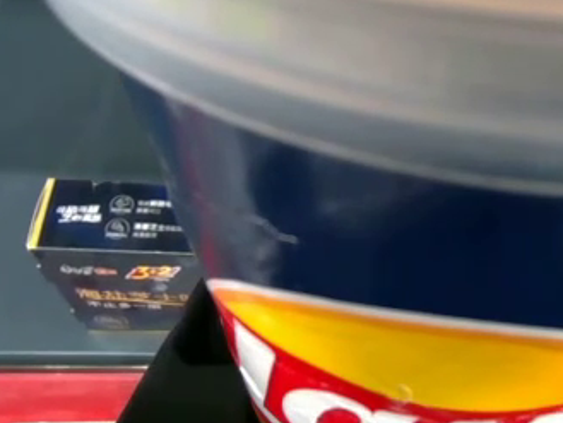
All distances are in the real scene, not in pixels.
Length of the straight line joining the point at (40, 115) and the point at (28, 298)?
About 13.1 centimetres
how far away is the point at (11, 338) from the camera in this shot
About 32.5 centimetres
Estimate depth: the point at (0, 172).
About 37.7 centimetres
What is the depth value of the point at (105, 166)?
About 38.3 centimetres
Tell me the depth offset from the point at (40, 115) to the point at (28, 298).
About -6.3 centimetres
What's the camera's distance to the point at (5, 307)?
About 33.3 centimetres
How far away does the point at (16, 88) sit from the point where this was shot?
About 40.9 centimetres
